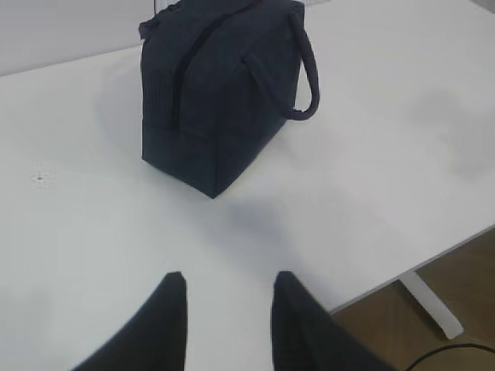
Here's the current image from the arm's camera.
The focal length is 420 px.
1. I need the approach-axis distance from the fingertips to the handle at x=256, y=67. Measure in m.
0.362 meters
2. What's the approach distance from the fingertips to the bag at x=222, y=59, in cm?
35.8 centimeters
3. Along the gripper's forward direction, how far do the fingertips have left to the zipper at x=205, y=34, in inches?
14.9 inches
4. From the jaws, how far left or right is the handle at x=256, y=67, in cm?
3.2 centimeters to the right
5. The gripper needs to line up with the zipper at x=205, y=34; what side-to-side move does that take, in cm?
2.2 centimeters to the left
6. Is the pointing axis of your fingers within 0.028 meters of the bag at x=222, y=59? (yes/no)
no
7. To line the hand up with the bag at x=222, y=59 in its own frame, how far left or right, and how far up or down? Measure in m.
0.004 meters to the left, then 0.047 meters up
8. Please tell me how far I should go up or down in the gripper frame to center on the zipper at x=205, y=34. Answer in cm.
7.0 centimeters up
